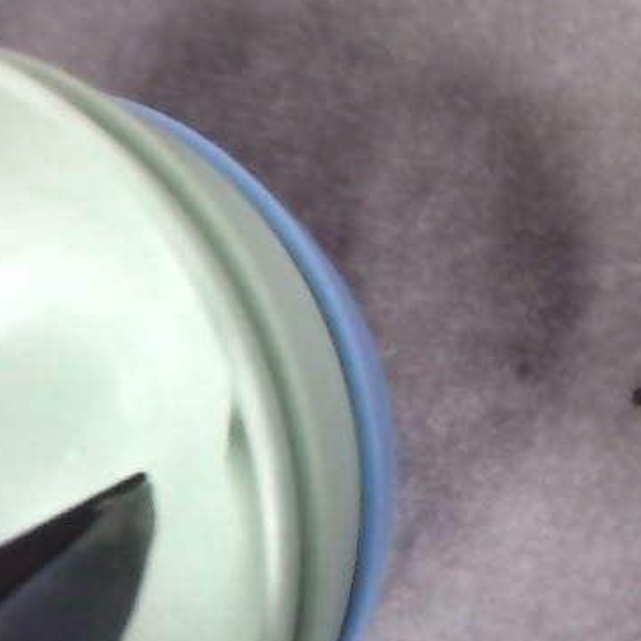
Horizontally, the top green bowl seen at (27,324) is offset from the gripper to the left.
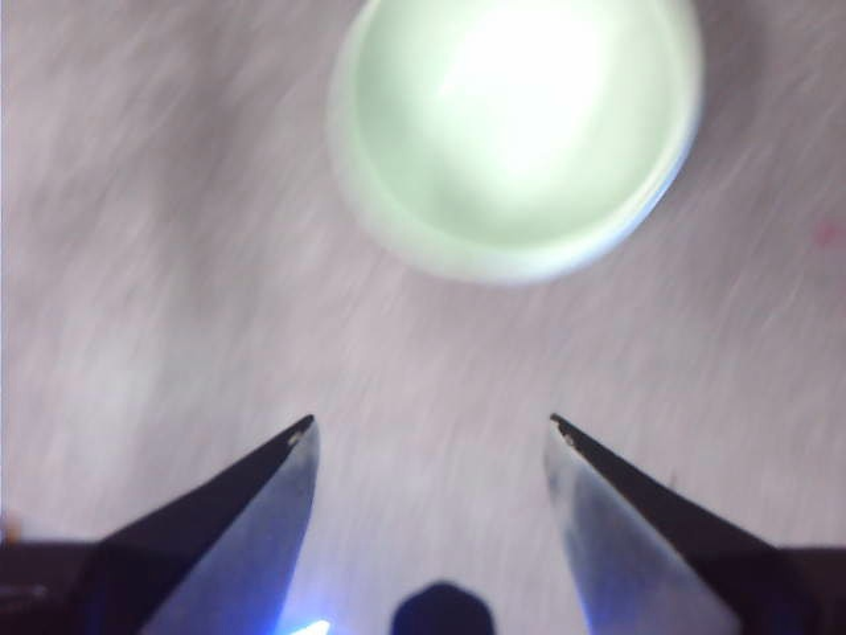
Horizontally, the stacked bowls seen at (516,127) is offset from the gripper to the right.
